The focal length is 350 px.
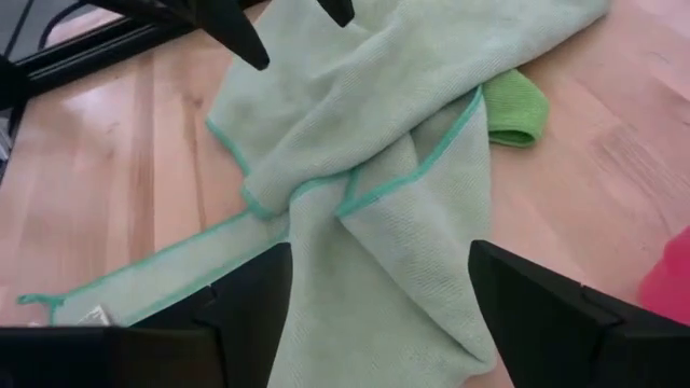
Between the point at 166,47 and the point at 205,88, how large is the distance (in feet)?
0.416

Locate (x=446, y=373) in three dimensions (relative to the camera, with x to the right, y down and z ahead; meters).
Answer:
(0.057, 0.101, 0.196)

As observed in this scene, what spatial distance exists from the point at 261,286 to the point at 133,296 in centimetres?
24.6

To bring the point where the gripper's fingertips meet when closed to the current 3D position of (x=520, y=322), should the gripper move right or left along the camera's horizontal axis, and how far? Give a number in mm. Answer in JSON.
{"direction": "right", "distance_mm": 29}

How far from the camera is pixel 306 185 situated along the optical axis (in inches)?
10.27

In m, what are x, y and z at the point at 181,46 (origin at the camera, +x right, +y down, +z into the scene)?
(-0.213, -0.193, 0.447)

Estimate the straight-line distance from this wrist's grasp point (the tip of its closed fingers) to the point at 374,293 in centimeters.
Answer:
12.7

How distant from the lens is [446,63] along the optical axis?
273 millimetres

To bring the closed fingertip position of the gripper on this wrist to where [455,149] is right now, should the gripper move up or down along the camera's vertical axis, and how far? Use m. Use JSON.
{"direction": "up", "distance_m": 0.051}

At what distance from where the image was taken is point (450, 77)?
0.876ft

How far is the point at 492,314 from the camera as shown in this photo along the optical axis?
3.61 inches

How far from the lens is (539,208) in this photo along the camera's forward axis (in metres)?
0.234

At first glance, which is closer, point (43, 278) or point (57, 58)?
point (43, 278)

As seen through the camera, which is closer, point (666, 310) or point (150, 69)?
point (666, 310)

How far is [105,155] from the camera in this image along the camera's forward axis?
36.6 cm

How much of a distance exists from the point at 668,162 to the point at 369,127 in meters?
0.204

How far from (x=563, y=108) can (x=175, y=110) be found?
37.5 centimetres

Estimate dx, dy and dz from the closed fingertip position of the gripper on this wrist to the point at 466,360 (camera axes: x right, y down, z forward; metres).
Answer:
(0.056, 0.073, 0.083)

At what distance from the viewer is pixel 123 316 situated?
26.0 centimetres

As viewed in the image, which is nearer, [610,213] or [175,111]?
[610,213]

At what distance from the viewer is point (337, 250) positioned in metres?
0.248

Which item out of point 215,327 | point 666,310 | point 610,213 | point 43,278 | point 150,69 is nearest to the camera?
point 215,327

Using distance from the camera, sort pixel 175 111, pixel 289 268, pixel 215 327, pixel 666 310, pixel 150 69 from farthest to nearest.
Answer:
pixel 150 69 → pixel 175 111 → pixel 666 310 → pixel 289 268 → pixel 215 327

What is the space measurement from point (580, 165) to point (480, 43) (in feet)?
0.394

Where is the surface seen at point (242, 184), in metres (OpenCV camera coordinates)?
(-0.091, -0.009, 0.302)

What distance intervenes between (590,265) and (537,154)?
0.284ft

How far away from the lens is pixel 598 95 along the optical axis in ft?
0.884
